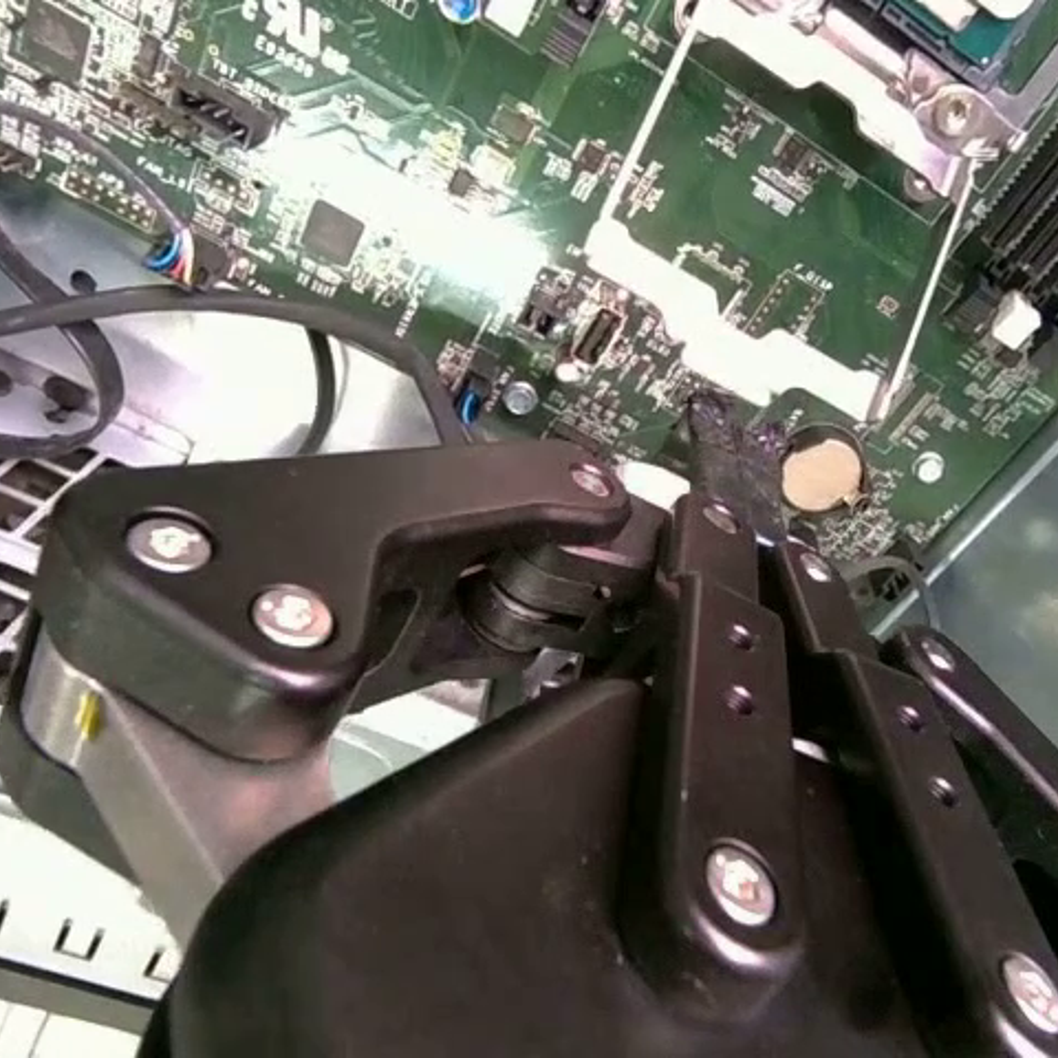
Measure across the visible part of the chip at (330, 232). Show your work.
True size ≈ 1.1 cm
Edges: (307, 222), (357, 245)
Size in the image = √((357 - 307)² + (245 - 222)²) = 55 px
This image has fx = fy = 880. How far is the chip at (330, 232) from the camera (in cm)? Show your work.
Distance = focal length × true size / size in the image = 880 × 1.1 / 55 = 17.6 cm
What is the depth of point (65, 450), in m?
0.203
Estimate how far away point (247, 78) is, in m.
0.168
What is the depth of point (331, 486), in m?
0.088
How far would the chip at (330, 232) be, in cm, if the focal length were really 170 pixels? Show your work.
Distance = focal length × true size / size in the image = 170 × 1.1 / 55 = 3.4 cm
